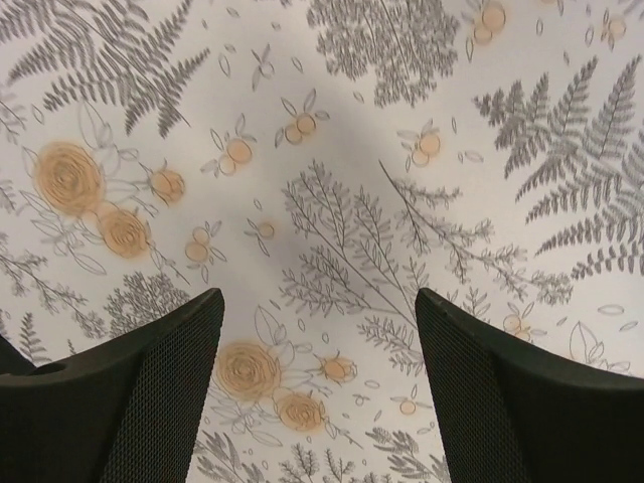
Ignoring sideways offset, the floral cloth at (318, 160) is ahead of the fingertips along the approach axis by 0.079 m.
